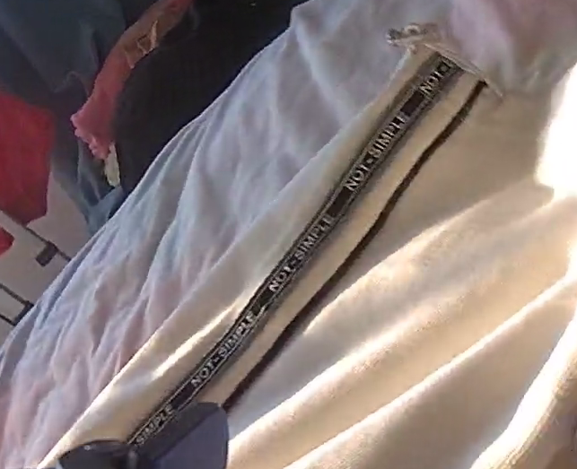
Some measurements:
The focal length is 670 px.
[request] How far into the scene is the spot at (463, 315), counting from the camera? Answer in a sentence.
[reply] The picture puts the spot at (463, 315) at a depth of 21.2 centimetres.
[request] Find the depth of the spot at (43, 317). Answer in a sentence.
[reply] The camera sees the spot at (43, 317) at a depth of 55.2 centimetres.
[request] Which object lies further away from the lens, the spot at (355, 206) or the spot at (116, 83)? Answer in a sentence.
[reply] From the camera's viewpoint, the farther of the spot at (355, 206) and the spot at (116, 83) is the spot at (116, 83).
